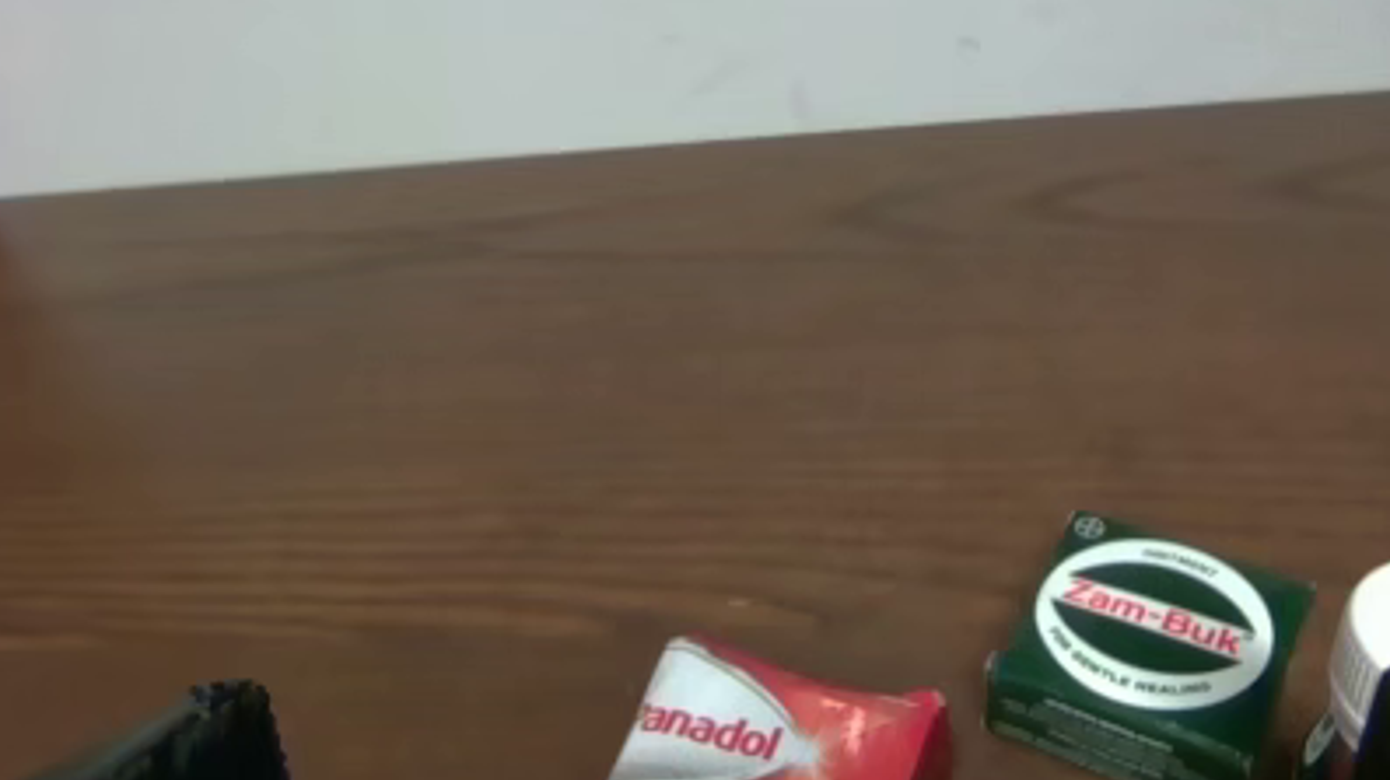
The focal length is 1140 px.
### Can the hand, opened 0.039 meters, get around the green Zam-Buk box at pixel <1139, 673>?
no

